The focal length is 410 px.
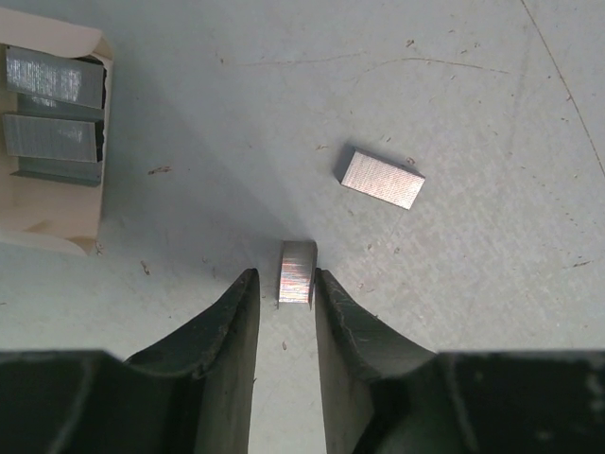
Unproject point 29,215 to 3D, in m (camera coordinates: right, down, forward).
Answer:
(-0.084, -0.004, 0.122)

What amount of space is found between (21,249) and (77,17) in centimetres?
8.0

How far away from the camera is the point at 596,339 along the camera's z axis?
7.10 inches

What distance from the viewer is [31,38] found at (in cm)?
10.0

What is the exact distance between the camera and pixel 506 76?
132 mm

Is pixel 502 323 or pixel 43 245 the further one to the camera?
pixel 502 323

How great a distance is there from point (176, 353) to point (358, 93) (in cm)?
9.5

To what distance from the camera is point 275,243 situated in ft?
0.483

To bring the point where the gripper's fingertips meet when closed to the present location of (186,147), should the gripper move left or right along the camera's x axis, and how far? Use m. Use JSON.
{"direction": "left", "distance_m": 0.032}

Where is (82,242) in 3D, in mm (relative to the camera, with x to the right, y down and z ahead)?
(-67, 5, 122)

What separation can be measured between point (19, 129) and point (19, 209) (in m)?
0.025

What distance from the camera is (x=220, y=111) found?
0.127 metres

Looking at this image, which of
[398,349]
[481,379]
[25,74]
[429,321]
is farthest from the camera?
[429,321]

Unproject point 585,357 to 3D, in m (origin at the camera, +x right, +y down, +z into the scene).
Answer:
(0.024, 0.011, 0.034)

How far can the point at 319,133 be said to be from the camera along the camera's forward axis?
133 millimetres

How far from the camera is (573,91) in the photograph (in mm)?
136

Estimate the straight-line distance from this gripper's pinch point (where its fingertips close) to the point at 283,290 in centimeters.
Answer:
0.5

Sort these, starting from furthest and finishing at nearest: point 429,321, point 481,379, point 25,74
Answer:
point 429,321, point 25,74, point 481,379

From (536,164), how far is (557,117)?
0.016 meters

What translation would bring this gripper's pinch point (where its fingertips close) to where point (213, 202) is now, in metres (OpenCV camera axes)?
(-0.025, -0.026, -0.010)

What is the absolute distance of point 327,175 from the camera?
0.456 feet

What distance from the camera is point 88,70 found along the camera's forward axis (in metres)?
0.113

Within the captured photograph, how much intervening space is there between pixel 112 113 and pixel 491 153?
12.6cm

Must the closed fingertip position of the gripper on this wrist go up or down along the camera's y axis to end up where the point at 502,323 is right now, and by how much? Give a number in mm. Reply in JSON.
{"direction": "down", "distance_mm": 22}

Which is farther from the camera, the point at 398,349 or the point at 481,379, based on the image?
the point at 398,349

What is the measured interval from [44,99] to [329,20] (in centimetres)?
8.7
